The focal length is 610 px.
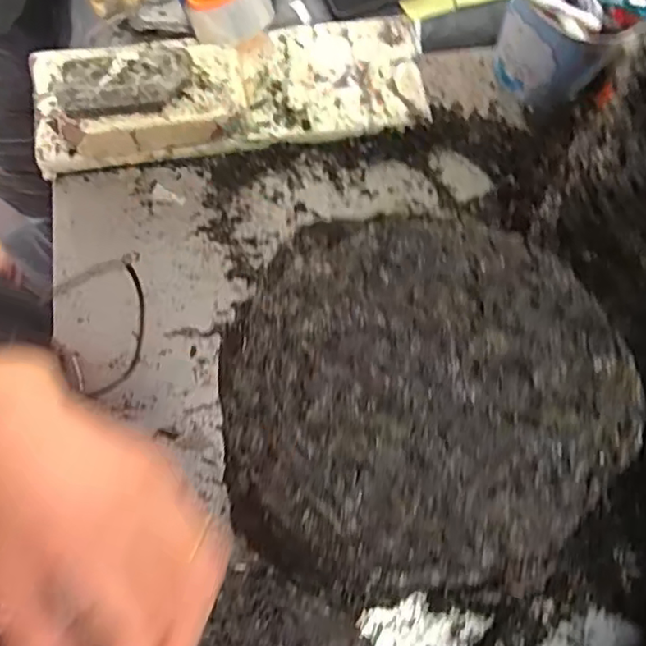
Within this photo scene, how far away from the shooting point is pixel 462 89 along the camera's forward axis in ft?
2.66

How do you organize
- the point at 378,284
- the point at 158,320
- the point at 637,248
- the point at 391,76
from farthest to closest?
the point at 391,76 → the point at 158,320 → the point at 637,248 → the point at 378,284

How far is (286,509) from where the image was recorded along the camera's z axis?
333 millimetres

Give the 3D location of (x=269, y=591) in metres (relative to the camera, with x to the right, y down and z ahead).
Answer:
(-0.028, 0.139, 0.318)

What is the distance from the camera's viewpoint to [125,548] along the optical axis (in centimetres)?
22.5

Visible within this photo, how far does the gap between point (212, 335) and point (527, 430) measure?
41.7 cm

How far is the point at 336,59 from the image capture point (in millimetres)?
765

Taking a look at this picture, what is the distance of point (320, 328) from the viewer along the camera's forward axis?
36.1 cm

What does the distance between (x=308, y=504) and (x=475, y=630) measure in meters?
0.37

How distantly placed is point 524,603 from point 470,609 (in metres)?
0.05

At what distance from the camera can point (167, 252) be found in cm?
70.9

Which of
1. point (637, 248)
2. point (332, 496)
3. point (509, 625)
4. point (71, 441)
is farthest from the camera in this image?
point (509, 625)

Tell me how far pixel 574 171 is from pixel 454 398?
295mm

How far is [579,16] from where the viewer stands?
68.5 cm

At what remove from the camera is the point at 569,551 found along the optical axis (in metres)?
0.62

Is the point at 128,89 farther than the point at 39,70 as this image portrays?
No

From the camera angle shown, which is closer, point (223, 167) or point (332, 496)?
point (332, 496)

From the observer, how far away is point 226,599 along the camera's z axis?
31.5cm

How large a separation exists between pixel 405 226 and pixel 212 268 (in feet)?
1.22

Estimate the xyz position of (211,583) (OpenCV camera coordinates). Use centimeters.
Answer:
(-4.5, 10.5, 24.7)

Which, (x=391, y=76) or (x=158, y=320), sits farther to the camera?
(x=391, y=76)

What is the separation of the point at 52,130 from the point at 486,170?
0.52 meters

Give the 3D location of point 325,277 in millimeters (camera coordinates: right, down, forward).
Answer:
(1, -28, 373)
